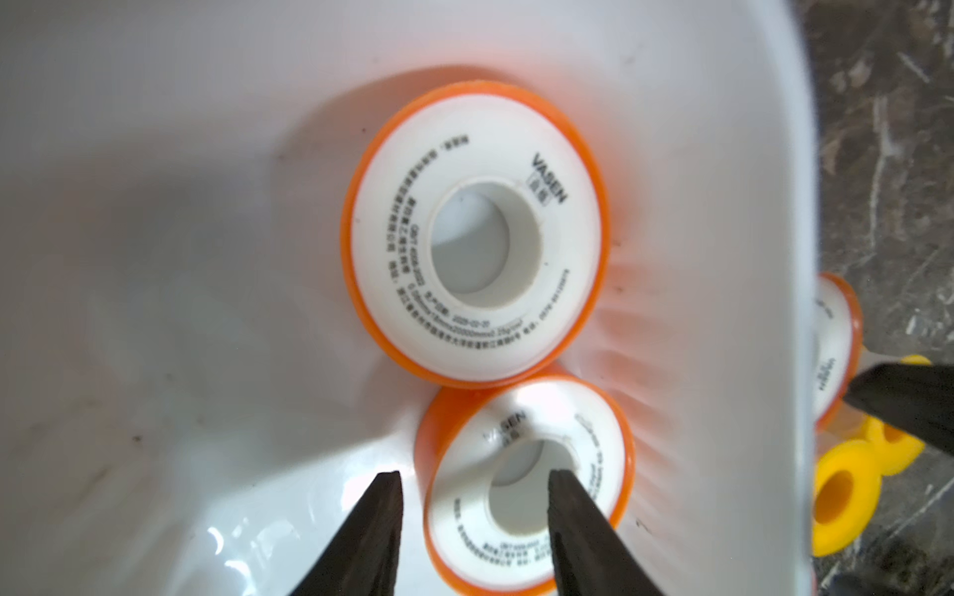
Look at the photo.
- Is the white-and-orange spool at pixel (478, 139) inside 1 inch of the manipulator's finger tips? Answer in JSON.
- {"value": false}
